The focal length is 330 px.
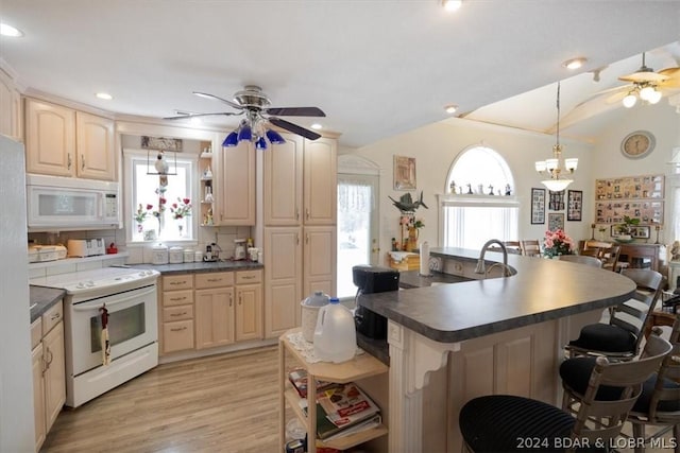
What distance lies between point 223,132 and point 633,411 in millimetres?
3843

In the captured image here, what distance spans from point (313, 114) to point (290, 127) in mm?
370

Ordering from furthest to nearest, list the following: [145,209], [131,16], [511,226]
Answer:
[511,226] → [145,209] → [131,16]

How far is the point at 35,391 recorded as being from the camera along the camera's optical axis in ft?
6.25

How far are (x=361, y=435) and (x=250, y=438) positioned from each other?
1.23m

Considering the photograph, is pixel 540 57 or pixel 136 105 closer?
pixel 540 57

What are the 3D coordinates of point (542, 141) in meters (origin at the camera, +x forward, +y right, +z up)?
(6.47, 4.02, 1.69)

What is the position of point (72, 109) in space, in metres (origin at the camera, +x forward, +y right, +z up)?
(2.83, -2.33, 1.02)

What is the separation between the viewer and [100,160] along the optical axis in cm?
305

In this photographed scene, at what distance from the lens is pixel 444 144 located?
5.36 meters

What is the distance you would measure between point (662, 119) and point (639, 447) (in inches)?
284

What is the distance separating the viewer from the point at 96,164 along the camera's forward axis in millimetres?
3018

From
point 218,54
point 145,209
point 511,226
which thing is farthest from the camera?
point 511,226

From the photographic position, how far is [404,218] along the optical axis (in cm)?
496

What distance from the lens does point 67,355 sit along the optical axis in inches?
94.6

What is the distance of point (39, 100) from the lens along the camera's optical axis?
2592mm

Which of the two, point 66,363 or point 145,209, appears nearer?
point 66,363

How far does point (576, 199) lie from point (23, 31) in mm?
8776

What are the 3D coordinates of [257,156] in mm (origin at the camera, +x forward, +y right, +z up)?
(3676, -930, 792)

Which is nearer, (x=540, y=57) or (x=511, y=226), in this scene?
(x=540, y=57)

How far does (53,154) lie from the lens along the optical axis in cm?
267

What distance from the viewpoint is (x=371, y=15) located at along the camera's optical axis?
158 cm

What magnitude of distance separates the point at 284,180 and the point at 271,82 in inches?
55.0
